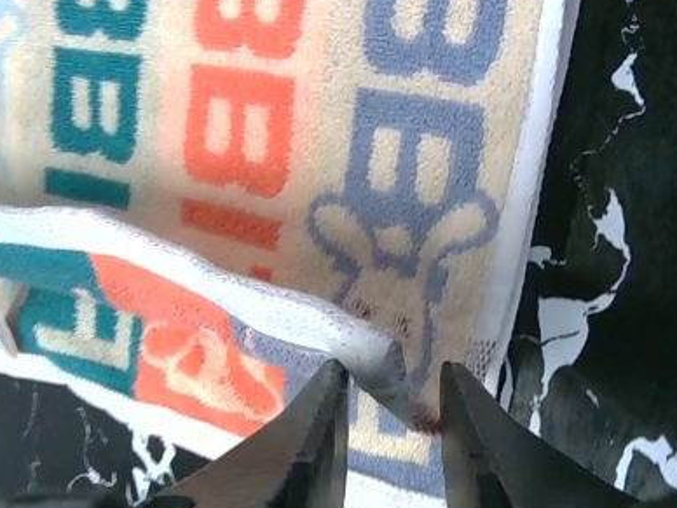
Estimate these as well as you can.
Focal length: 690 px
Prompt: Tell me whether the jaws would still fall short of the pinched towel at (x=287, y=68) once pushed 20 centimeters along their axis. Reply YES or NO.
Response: NO

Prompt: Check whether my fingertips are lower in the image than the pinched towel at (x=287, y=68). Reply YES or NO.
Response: YES

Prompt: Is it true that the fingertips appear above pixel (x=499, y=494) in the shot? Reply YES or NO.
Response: YES

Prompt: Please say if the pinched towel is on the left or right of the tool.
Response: left

